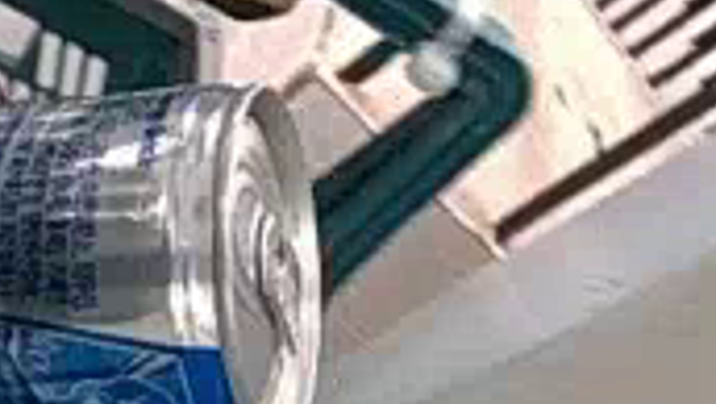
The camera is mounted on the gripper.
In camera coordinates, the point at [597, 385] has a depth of 7.8 in.
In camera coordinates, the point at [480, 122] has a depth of 7.4 in.
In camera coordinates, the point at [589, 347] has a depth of 7.6 in.
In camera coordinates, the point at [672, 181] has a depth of 7.8 in.
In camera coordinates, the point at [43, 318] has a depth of 4.5 in.
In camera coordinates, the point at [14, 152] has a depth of 4.9 in.
